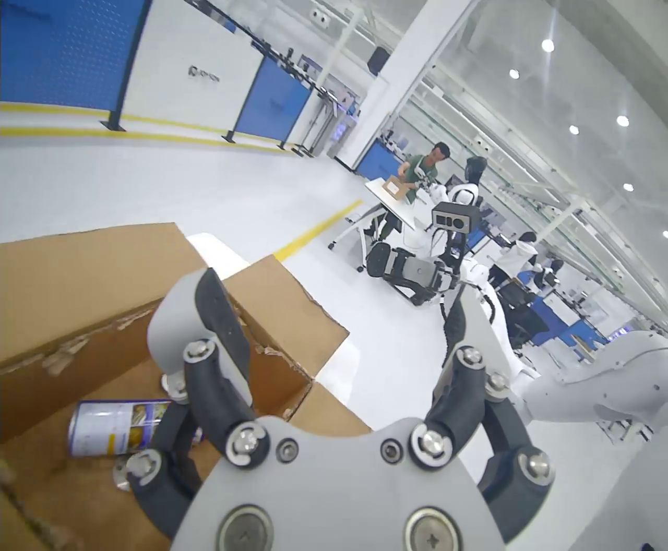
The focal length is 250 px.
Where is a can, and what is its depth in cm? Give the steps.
Location: (115, 428)
Edges: (119, 400), (120, 455)
Size in the image = sqrt((120 - 119)^2 + (455 - 400)^2) = 55 px
True size: about 6.4 cm
Depth = focal length * true size / size in the image = 250 * 6.4 / 55 = 29.1 cm
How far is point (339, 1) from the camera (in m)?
4.202
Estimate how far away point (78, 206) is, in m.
1.237
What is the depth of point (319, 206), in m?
3.448
